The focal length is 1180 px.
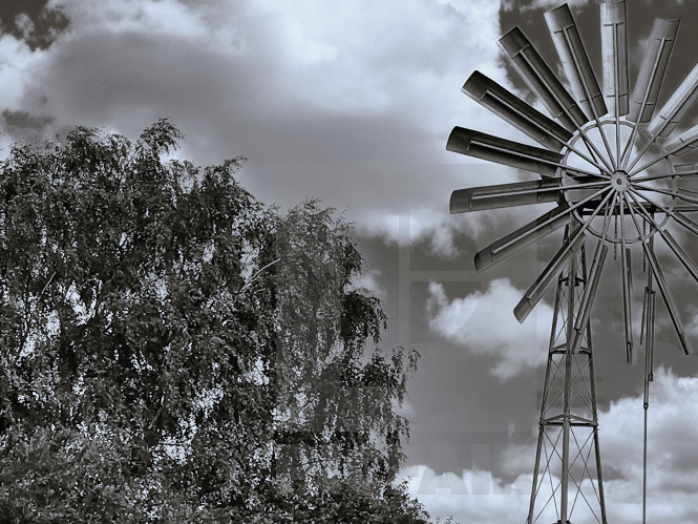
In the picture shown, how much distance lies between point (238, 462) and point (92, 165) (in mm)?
5700

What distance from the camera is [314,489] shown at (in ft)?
60.6

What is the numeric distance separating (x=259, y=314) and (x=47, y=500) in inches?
229

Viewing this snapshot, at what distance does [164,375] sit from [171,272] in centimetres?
207

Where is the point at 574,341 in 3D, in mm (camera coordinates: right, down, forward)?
(2520, 891, 13029)

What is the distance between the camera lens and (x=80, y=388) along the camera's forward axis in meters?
19.2

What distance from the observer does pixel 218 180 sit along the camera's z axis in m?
21.0

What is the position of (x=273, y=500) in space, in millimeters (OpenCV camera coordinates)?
(-1226, 3875, 19176)

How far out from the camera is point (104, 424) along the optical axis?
19.0 m

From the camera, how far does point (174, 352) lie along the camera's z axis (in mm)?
19145

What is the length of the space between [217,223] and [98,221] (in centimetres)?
215

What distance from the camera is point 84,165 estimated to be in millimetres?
20508

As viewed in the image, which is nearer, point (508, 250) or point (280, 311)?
point (508, 250)

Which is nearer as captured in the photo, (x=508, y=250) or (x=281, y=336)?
(x=508, y=250)

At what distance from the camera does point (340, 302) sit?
68.8 ft

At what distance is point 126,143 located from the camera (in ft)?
68.0

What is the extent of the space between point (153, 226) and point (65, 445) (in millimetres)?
4625

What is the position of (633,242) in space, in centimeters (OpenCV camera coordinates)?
(324, -23, 1327)

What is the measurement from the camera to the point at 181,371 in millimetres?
19121

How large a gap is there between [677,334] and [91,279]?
10265 millimetres
